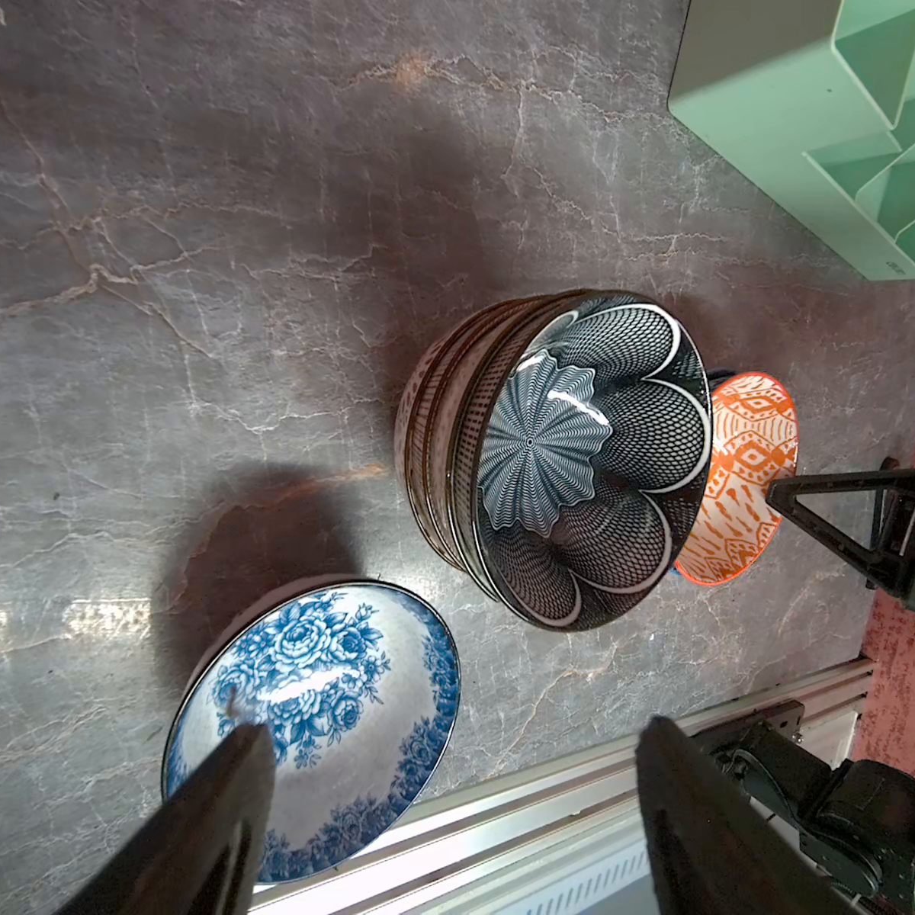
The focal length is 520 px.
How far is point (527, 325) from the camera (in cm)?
16.1
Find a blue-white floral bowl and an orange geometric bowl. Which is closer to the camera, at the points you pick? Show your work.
Blue-white floral bowl: pixel (344, 665), depth ≈ 25.0 cm
Orange geometric bowl: pixel (756, 417), depth ≈ 31.0 cm
Comparison: 25.0 < 31.0
Closer to the camera: blue-white floral bowl
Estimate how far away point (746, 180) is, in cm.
36.3
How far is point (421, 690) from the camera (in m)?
0.241
